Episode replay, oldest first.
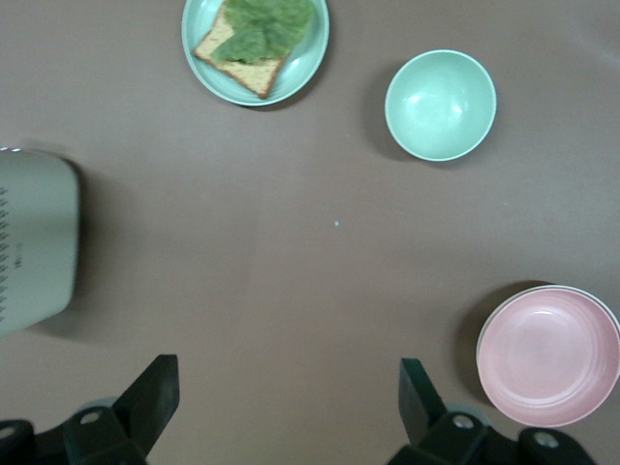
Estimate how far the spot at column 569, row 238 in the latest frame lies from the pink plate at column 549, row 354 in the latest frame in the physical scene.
Between the pink plate at column 549, row 354 in the latest frame and the spot at column 569, row 238 in the latest frame, the distance is 16.8 cm.
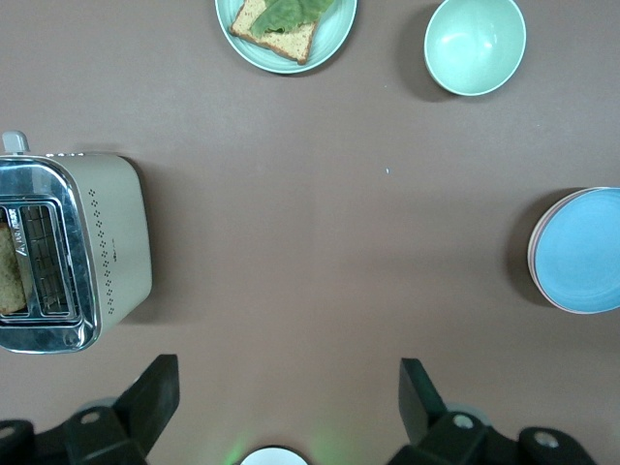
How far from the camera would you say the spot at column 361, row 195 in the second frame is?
The camera is separated from the spot at column 361, row 195 in the second frame by 59.8 cm.
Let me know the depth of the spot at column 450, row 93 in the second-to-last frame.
From where the picture was taken, the spot at column 450, row 93 in the second-to-last frame is about 49.4 cm away.
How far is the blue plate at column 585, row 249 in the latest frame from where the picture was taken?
Measured from the camera, the blue plate at column 585, row 249 in the latest frame is 59.2 cm away.
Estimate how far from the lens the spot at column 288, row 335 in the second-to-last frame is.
The estimated depth of the spot at column 288, row 335 in the second-to-last frame from the camera is 57.3 cm.
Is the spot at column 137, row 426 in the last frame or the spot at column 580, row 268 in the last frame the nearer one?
From the camera's viewpoint, the closer of the spot at column 137, row 426 in the last frame and the spot at column 580, row 268 in the last frame is the spot at column 137, row 426 in the last frame.
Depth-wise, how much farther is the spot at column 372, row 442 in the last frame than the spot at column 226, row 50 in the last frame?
The range offset of the spot at column 372, row 442 in the last frame beyond the spot at column 226, row 50 in the last frame is 14.3 cm.
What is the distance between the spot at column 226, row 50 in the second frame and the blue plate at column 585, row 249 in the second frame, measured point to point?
The spot at column 226, row 50 in the second frame and the blue plate at column 585, row 249 in the second frame are 63.6 cm apart.
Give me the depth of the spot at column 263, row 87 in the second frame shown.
The camera sees the spot at column 263, row 87 in the second frame shown at a depth of 56.5 cm.
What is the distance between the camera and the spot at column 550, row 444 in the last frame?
As far as I can tell, the spot at column 550, row 444 in the last frame is 9.5 cm from the camera.
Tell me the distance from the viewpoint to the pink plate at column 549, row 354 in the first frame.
From the lens, the pink plate at column 549, row 354 in the first frame is about 52.8 cm away.
